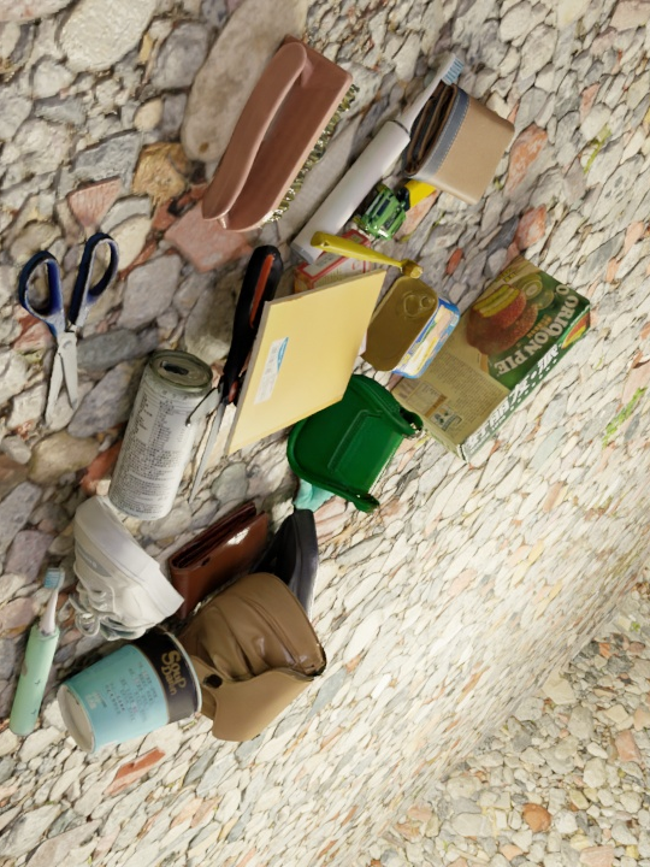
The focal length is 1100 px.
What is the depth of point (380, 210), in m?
0.982
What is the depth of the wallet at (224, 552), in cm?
120.2
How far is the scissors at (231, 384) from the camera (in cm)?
93.8
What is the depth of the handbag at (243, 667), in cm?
122.6
